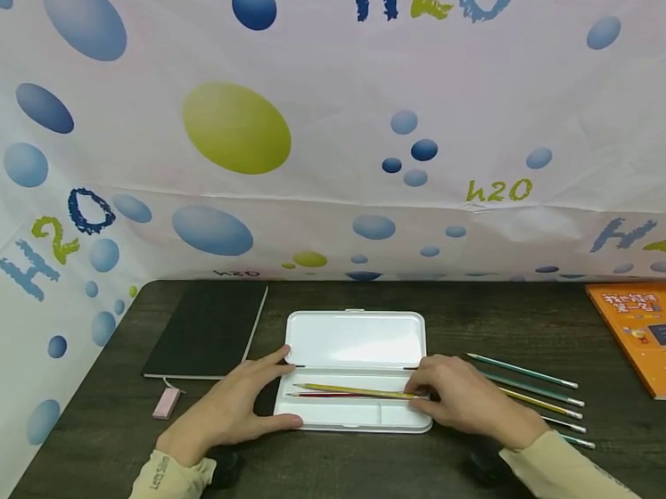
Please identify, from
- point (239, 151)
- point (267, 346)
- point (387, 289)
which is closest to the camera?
point (239, 151)

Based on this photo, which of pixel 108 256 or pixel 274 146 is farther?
pixel 108 256

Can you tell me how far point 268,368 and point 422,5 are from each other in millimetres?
465

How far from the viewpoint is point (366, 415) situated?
539mm

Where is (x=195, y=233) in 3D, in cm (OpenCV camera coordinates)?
(-21.1, -2.7, 64.5)

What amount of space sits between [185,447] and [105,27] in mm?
472

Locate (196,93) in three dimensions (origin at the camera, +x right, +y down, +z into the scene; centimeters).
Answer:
(-14.3, -18.2, 44.2)

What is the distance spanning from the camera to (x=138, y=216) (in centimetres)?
63.6

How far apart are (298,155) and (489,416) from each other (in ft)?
1.245

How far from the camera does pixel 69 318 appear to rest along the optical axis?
59.6 cm

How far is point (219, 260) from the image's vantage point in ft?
2.324

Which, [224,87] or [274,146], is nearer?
[224,87]

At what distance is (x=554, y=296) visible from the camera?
69.6cm

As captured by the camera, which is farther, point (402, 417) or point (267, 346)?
point (267, 346)

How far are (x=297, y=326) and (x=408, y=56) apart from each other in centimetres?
41.9

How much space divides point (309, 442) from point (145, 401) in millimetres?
237

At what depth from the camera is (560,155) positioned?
0.459 meters

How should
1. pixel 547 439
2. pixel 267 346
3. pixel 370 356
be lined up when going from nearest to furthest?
1. pixel 547 439
2. pixel 370 356
3. pixel 267 346

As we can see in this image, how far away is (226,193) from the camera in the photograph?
1.824ft

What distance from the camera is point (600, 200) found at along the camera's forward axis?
49.0 cm

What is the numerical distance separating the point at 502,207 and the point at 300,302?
14.58 inches

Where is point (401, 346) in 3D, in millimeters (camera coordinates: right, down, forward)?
(97, 152, 594)

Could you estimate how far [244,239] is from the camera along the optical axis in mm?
640
